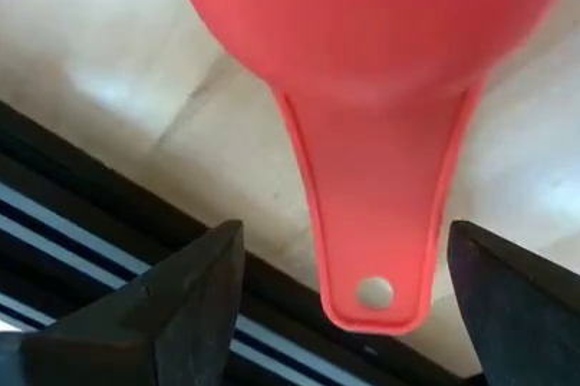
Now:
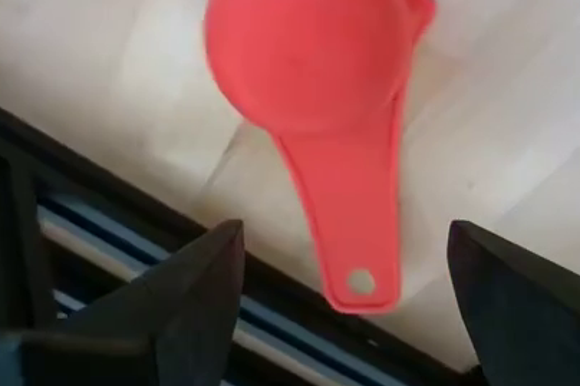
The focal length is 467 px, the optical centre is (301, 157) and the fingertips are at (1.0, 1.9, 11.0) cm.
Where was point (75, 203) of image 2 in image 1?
out of view
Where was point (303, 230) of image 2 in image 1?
[300, 217]
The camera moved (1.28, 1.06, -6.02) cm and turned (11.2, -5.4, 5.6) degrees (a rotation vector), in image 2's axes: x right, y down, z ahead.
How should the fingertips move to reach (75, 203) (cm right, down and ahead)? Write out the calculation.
In image 1: out of view, so can't triangulate
Depth by eye ≈ 16.4 cm
Right of the camera = (x - centre x) · depth / focal length = (75 - 301) · 16.4 / 467 = -7.9 cm
Down from the camera = (y - centre y) · depth / focal length = (203 - 157) · 16.4 / 467 = 1.6 cm
From the fingertips = (right, down, depth) - fingertips = (-7.9, 1.6, 16.4) - (1.0, 1.9, 11.0) = (-8.9, -0.3, 5.4) cm
Between the fingers? no
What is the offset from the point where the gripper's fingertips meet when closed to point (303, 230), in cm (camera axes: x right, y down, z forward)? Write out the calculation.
In image 1: (300, 217)
Lens distortion: small
With the camera's turn undone = (300, 217) rotated by (-11.2, 5.4, -5.6) degrees = (356, 311)
Parallax in y = 311 - 230 = 81 px
Pixels from centre = 311 - 157 = 154 px
Depth = (focal length · move down - pixels from centre · move ahead) / parallax = (467 · 1.06 - 154 · (-6.02)) / 81 = (495.02 - (-927.08)) / 81 = 1422.1 / 81 = 17.6 cm
Right of the camera = (x - centre x) · depth / focal length = (303 - 301) · 17.6 / 467 = 0.1 cm
Down from the camera = (y - centre y) · depth / focal length = (230 - 157) · 17.6 / 467 = 2.8 cm
From the fingertips = (right, down, depth) - fingertips = (0.1, 2.8, 17.6) - (1.0, 1.9, 11.0) = (-0.9, 0.9, 6.6) cm
Between the fingers? no
